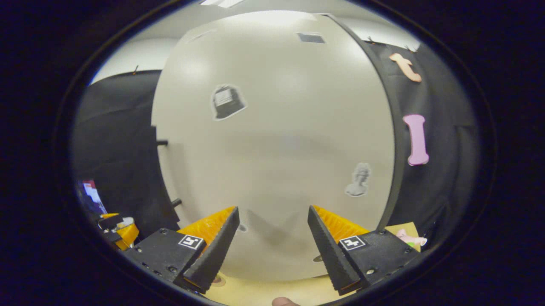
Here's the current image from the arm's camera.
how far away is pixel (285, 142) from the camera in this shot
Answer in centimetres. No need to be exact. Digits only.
16
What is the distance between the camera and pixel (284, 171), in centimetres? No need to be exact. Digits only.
16
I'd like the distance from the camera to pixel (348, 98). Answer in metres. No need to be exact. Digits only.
0.14
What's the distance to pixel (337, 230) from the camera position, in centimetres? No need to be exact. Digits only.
9
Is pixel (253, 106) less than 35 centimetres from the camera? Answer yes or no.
Yes.
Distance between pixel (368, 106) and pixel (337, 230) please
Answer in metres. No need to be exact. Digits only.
0.18
